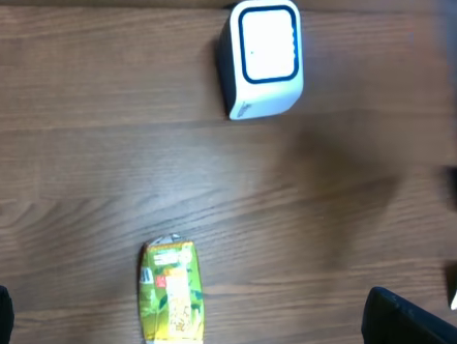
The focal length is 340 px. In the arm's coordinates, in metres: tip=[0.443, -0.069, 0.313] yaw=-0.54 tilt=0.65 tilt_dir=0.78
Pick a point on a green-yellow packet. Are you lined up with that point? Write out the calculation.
Green-yellow packet: pixel (173, 303)
Where the gripper would land if it went straight down: (133, 258)
Gap right in the picture ≈ 0.043 m
Gap up in the picture ≈ -0.046 m
Picture right, in the arm's axes = (cos(yaw), sin(yaw)) = (cos(-0.54), sin(-0.54)) = (0.858, -0.514)
Picture up, in the arm's axes = (-sin(yaw), cos(yaw)) = (0.514, 0.858)
Move = gap right × picture right + gap up × picture up = 0.043 × (0.858, -0.514) + (-0.046) × (0.514, 0.858) = (0.013, -0.062) m
Target = tip + move = (0.443, -0.069) + (0.013, -0.062) = (0.456, -0.131) m
Distance to move = √(0.013² + (-0.062)²) = 0.063 m
Lined up (within 0.02 m)? 0.063 ≥ 0.02, so no
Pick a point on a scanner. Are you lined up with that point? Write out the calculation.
Scanner: pixel (266, 56)
Where the gripper would land if it went straight down: (133, 258)
Gap right in the picture ≈ 0.141 m
Gap up in the picture ≈ 0.234 m
Picture right, in the arm's axes = (cos(yaw), sin(yaw)) = (cos(-0.54), sin(-0.54)) = (0.858, -0.514)
Picture up, in the arm's axes = (-sin(yaw), cos(yaw)) = (0.514, 0.858)
Move = gap right × picture right + gap up × picture up = 0.141 × (0.858, -0.514) + 0.234 × (0.514, 0.858) = (0.241, 0.128) m
Target = tip + move = (0.443, -0.069) + (0.241, 0.128) = (0.684, 0.059) m
Distance to move = √(0.241² + 0.128²) = 0.273 m
Lined up (within 0.02 m)? 0.273 ≥ 0.02, so no
